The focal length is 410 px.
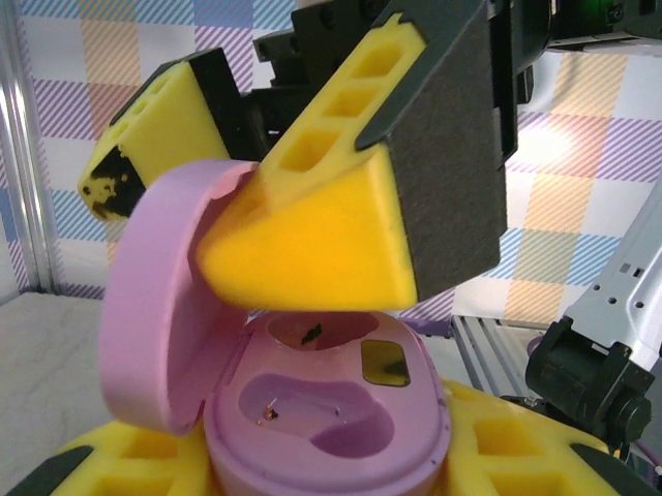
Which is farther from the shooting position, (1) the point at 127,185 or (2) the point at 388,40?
(1) the point at 127,185

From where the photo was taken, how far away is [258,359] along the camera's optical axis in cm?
7.1

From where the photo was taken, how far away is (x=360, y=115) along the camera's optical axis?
2.69 inches

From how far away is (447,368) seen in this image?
554 millimetres

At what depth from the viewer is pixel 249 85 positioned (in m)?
0.613

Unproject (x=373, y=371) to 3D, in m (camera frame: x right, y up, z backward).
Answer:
(0.008, -0.020, -0.068)

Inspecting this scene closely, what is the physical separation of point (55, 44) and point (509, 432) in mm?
787

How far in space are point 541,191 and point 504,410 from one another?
646 mm

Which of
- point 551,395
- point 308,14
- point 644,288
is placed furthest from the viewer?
point 551,395

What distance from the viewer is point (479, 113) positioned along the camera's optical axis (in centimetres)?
7.3

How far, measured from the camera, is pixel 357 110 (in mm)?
75

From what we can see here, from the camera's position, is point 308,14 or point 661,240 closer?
point 308,14

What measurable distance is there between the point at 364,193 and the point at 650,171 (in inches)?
29.05

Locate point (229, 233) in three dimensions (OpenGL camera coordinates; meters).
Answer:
(-0.016, 0.003, -0.067)

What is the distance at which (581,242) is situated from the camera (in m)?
0.646

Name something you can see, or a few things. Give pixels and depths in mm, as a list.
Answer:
- open purple-pink charging case [331, 412]: 62 mm

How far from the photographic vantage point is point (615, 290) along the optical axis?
1.096 feet

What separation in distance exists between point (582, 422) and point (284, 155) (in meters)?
0.354
